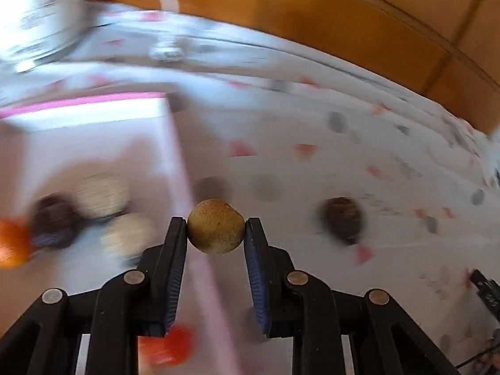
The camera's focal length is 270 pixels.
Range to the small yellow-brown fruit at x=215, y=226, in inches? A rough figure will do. 4 in
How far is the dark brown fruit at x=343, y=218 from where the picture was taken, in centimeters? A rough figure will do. 23 cm
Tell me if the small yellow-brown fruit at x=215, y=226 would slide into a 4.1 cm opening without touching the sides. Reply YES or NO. YES
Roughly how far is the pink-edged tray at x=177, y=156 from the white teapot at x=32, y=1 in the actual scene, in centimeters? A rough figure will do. 28 cm
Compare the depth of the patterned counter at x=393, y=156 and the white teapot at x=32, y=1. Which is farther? the patterned counter
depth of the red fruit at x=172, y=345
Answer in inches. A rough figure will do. 5 in
